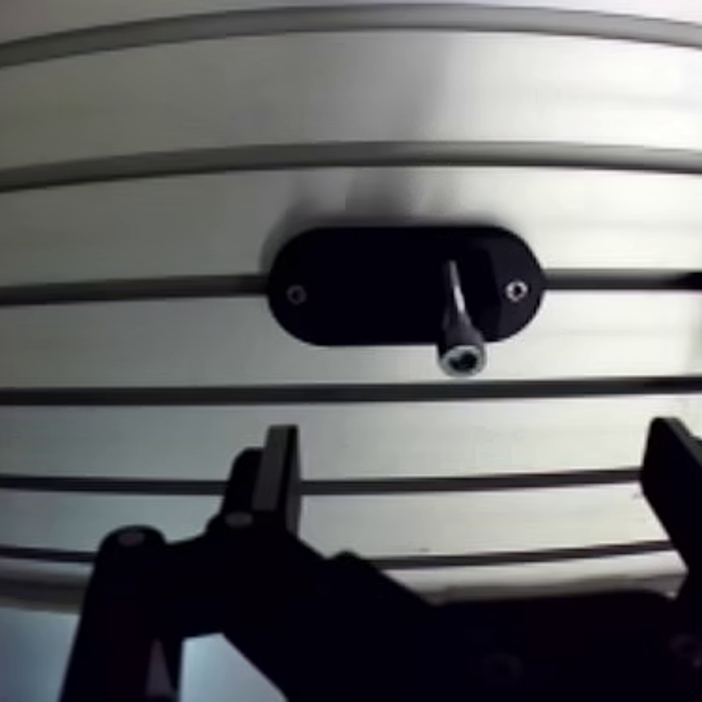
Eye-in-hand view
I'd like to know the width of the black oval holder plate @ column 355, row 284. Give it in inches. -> 1.7
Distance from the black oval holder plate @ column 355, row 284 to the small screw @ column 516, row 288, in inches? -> 2.4
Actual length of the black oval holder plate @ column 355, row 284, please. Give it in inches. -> 4.1
